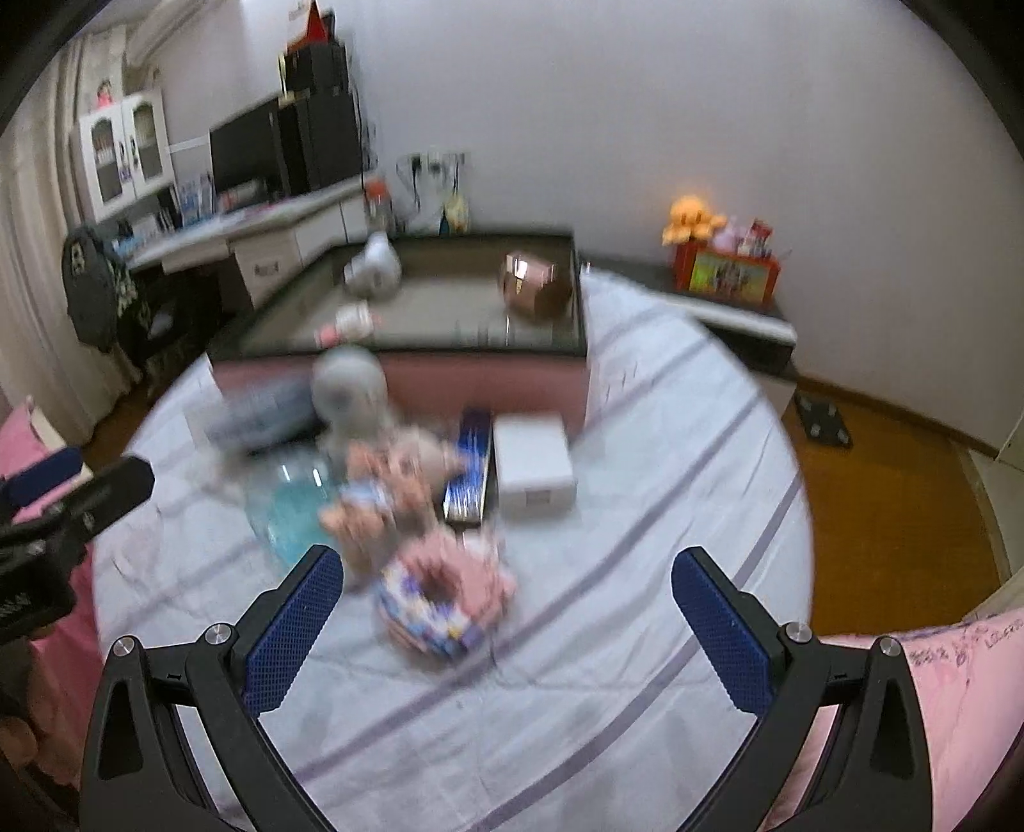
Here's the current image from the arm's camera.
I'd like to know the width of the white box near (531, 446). 1.5 inches
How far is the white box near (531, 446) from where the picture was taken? 8.2 inches
